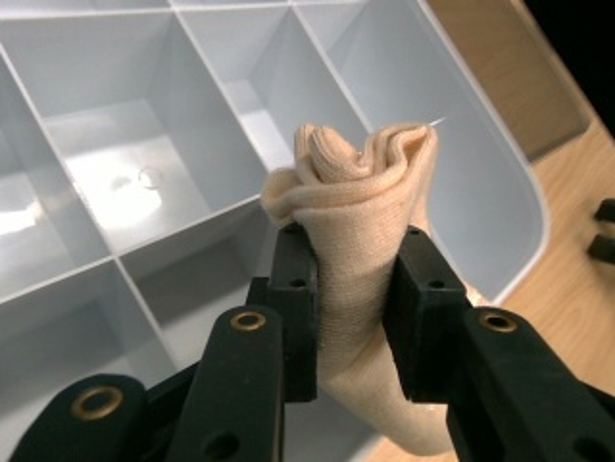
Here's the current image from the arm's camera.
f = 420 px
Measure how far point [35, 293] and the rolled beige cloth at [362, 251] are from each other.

8.2 centimetres

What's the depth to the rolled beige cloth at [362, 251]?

8.7 centimetres

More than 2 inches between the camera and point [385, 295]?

Yes

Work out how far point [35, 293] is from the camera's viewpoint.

10.4 centimetres

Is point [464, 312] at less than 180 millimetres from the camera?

Yes

